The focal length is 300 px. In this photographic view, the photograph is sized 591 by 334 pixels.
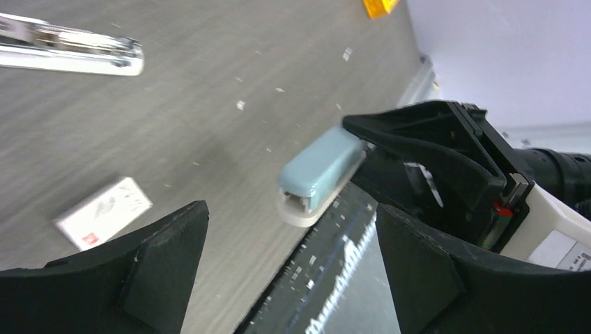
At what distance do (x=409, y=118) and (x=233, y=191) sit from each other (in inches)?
7.57

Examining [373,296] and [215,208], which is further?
[373,296]

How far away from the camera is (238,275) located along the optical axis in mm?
334

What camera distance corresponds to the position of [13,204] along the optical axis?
0.197 metres

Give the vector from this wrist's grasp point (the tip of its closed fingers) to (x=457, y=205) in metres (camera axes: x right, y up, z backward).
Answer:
(0.111, -0.007, -0.049)

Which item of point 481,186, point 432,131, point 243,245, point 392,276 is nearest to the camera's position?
point 392,276

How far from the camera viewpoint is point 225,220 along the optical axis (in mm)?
320

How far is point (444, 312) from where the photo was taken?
0.256 feet

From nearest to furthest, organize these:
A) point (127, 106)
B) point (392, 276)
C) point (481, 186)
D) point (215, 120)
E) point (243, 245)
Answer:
point (392, 276) → point (481, 186) → point (127, 106) → point (215, 120) → point (243, 245)

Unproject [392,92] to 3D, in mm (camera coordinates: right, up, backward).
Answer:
(192, 149, -597)

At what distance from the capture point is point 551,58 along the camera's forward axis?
2.002 ft

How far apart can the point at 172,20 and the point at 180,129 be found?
9.8 cm

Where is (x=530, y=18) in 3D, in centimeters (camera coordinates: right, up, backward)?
(46.1, 29.3, -58.4)

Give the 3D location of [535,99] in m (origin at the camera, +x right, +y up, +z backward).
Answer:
(0.545, 0.155, -0.676)

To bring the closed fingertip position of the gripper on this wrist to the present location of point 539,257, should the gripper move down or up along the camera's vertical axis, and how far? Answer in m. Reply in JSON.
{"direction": "down", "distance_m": 0.026}

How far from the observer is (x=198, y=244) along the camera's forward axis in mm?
132

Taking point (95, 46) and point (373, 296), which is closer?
point (95, 46)

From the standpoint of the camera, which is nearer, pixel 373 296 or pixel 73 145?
pixel 73 145

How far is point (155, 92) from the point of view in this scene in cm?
26.2

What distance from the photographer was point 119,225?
0.753ft

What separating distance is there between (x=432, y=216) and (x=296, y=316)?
27.1cm

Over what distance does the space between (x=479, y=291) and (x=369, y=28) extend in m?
0.544

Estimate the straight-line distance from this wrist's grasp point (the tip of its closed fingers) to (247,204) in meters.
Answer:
0.200

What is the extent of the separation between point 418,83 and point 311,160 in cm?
59.5

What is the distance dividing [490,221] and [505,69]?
666 millimetres

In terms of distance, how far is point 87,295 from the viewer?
0.061 m

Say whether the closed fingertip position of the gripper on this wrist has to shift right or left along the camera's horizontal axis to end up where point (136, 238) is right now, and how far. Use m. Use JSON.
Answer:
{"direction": "left", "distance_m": 0.045}
